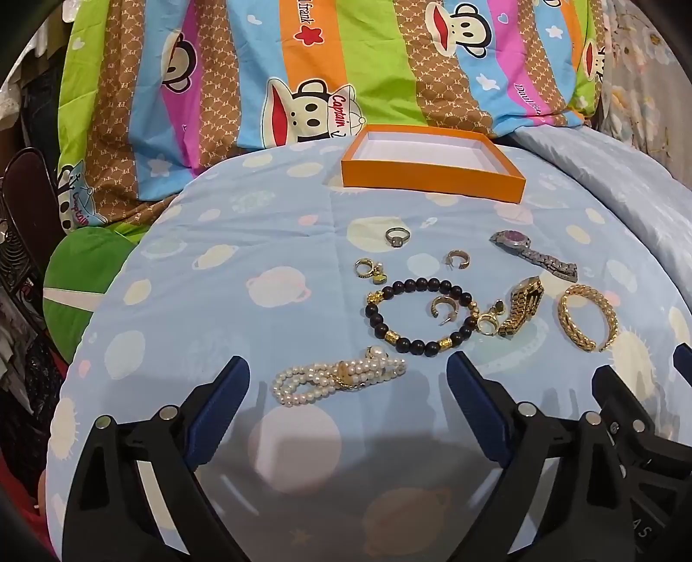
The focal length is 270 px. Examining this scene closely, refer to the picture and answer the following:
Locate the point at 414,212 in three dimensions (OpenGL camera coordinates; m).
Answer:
(0.066, 0.066, -0.243)

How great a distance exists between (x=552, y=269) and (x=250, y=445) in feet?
0.816

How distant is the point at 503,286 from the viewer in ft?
0.557

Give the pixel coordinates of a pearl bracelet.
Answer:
[340,378]

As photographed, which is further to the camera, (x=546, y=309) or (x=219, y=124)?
(x=219, y=124)

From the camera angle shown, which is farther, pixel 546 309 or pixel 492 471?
pixel 546 309

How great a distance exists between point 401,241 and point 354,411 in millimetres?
137

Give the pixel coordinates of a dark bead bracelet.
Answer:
[381, 322]

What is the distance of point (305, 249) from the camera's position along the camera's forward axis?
0.713 ft

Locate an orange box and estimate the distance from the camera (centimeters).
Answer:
(433, 180), 25.6 centimeters

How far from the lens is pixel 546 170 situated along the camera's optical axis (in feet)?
1.097

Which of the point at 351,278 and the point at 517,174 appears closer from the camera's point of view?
the point at 351,278

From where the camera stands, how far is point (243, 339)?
0.524 feet

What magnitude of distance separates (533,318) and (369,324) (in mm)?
113

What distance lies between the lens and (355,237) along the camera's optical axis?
22.3 centimetres

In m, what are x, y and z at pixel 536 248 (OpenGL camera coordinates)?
(0.173, 0.029, -0.195)

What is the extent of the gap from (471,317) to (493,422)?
8.9 cm

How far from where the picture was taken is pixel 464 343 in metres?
0.143

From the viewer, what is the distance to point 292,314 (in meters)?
0.171

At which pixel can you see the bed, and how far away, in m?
[195,303], 0.184 m

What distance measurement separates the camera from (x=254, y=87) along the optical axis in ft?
1.452
